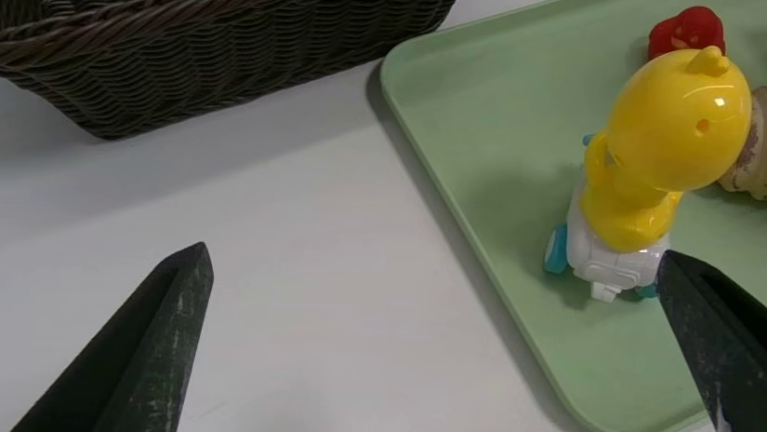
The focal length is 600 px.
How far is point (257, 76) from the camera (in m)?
0.343
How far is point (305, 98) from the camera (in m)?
0.362
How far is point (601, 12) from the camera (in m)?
0.401
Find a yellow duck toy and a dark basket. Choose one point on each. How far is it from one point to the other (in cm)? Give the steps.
Yellow duck toy: at (669, 142), depth: about 21.9 cm
Dark basket: at (149, 33), depth: about 25.5 cm
Difference in the image plane: about 21.3 cm
Depth difference = 25.5 - 21.9 = 3.6 cm
Distance = sqrt(difference in the image plane^2 + depth difference^2) = sqrt(21.3^2 + 3.6^2) = 21.6 cm
